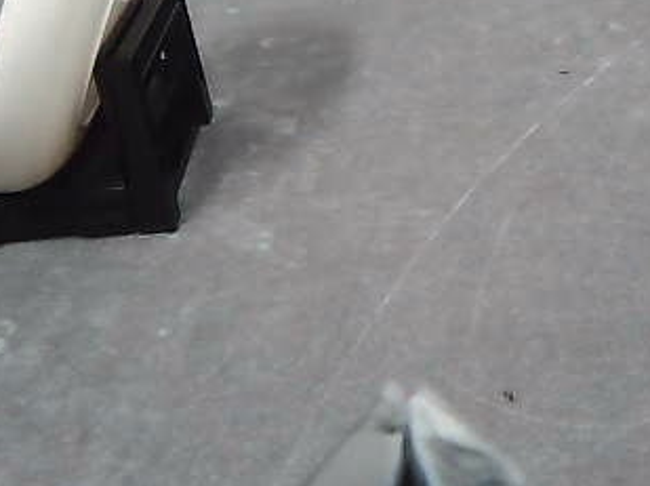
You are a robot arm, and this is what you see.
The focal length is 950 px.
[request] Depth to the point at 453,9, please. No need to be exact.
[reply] 59 centimetres
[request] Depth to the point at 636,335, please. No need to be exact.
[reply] 31 centimetres
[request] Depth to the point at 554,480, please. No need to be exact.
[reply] 27 centimetres
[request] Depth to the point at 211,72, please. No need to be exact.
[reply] 56 centimetres
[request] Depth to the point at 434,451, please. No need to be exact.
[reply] 11 centimetres
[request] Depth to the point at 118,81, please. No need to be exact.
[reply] 38 centimetres
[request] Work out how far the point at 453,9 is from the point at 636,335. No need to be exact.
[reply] 33 centimetres
